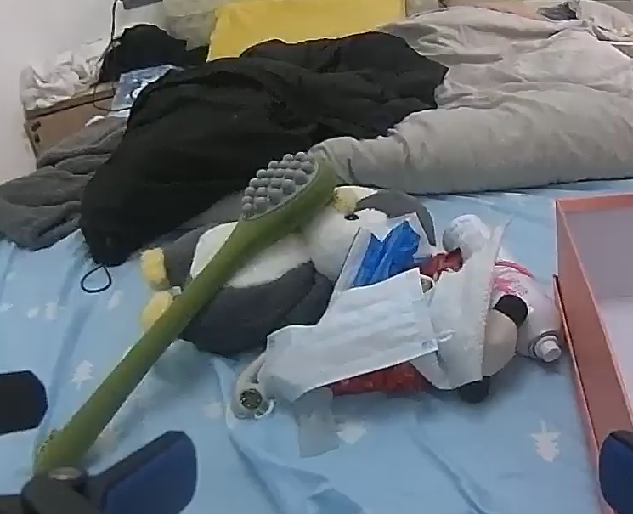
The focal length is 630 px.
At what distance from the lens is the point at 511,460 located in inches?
18.16

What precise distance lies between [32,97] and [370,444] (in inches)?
78.24

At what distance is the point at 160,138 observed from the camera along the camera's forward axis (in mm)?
881

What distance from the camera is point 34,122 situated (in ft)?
6.73

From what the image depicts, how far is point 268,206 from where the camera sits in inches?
25.57

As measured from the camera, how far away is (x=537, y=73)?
1.07 metres

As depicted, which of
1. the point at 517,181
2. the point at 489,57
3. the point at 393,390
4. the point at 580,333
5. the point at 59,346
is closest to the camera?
the point at 580,333

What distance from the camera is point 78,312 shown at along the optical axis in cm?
79.7

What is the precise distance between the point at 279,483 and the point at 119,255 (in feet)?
1.79

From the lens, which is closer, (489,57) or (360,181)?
(360,181)

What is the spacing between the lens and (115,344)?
2.385 ft

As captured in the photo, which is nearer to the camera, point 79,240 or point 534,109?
point 534,109

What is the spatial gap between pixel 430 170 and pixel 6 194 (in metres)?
0.87

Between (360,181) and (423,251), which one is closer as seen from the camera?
(423,251)

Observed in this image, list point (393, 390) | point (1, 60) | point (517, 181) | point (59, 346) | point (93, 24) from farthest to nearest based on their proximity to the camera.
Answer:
point (93, 24), point (1, 60), point (517, 181), point (59, 346), point (393, 390)

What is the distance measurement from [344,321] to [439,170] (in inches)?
14.80

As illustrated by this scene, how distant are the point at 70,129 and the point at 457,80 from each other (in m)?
1.45

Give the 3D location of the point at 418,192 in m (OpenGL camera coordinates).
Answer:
(0.143, 0.092, -0.878)

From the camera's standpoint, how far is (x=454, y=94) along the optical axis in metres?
1.05

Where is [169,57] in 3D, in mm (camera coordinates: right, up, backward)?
(-523, 692, -2081)

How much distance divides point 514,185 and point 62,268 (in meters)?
0.69

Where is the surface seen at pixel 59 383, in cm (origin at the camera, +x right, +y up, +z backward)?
(-29.9, -14.1, -67.4)

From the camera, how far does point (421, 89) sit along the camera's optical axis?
1073 mm
